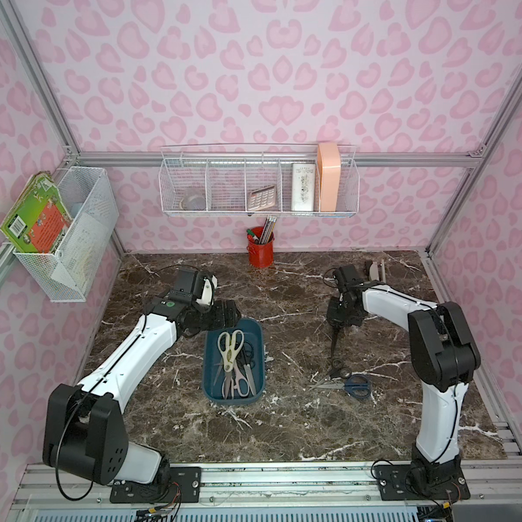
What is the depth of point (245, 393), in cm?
88.0
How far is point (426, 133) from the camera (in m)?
0.939
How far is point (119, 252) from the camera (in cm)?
124.5
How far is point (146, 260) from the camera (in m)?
1.224
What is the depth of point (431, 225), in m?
1.186
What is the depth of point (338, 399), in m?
0.879
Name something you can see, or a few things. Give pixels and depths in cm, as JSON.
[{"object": "clear tape roll", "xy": [191, 202], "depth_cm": 94.5}, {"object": "white card pack", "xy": [303, 175], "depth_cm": 93.4}, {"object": "blue handled scissors", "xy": [338, 377], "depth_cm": 91.8}, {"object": "pink box on shelf", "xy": [329, 162], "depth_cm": 82.6}, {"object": "red pen cup", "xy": [259, 255], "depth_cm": 117.4}, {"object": "small pink calculator", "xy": [261, 199], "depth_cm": 96.1}]
